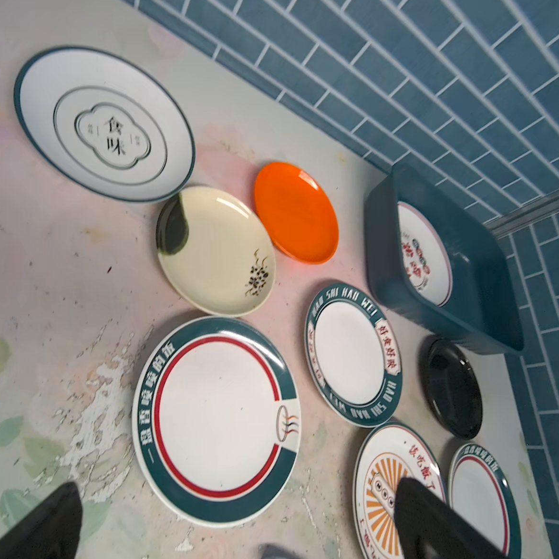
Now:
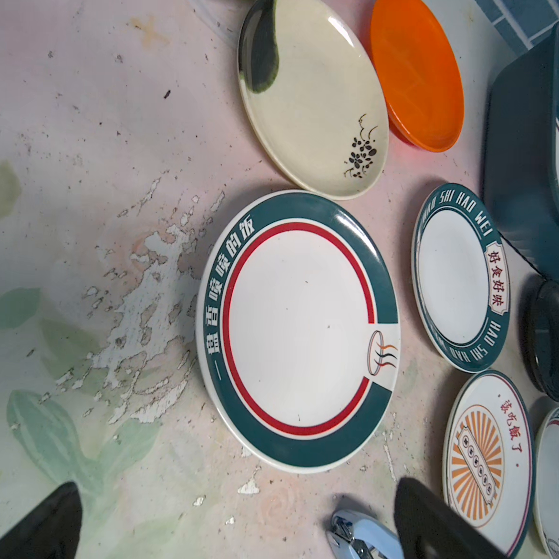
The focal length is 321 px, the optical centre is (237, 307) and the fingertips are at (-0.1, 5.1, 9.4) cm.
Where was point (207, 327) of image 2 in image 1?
[141, 425]
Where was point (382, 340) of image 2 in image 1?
[287, 413]
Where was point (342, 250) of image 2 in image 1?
[247, 350]
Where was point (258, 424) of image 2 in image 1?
[186, 493]
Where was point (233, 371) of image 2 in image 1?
[164, 454]
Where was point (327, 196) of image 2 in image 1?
[229, 316]
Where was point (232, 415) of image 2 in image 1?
[163, 489]
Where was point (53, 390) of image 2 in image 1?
[32, 487]
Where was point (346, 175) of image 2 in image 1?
[246, 294]
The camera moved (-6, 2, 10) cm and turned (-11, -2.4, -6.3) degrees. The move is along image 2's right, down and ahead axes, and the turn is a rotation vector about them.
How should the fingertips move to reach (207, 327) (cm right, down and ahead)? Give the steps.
Match in image 1: (141, 425)
Lens distortion: small
With the camera's turn undone = (141, 425) rotated by (11, 2.4, 6.3) degrees = (151, 348)
Disparity in x = 151 − 207 = -56 px
Pixels from centre = 151 − 237 = -86 px
Depth = (focal length × move right − pixels from centre × move ahead) / disparity = (321 × (-6) − (-86) × 10) / (-56) = (-1926 − (-860)) / (-56) = -1066 / (-56) = 19.0 cm
Right of the camera = (x − centre x) × depth / focal length = (207 − 237) × 19.0 / 321 = -1.8 cm
Down from the camera = (y − centre y) × depth / focal length = (327 − 307) × 19.0 / 321 = 1.2 cm
Offset = (right, down, depth) − fingertips = (-1.8, 1.2, 19.0) − (-0.1, 5.1, 9.4) = (-1.7, -3.9, 9.6) cm
Between the fingers? no
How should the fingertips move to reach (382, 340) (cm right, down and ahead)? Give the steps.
Match in image 1: (287, 413)
Lens distortion: small
With the camera's turn undone = (287, 413) rotated by (11, 2.4, 6.3) degrees = (290, 354)
Disparity in x = 290 − 382 = -92 px
Pixels from centre = 290 − 237 = 53 px
Depth = (focal length × move right − pixels from centre × move ahead) / disparity = (321 × (-6) − 53 × 10) / (-92) = (-1926 − 530) / (-92) = -2456 / (-92) = 26.7 cm
Right of the camera ≈ 12.1 cm
Down from the camera ≈ 2.5 cm
Offset = (right, down, depth) − fingertips = (12.1, 2.5, 26.7) − (-0.1, 5.1, 9.4) = (12.2, -2.6, 17.3) cm
Between the fingers? no
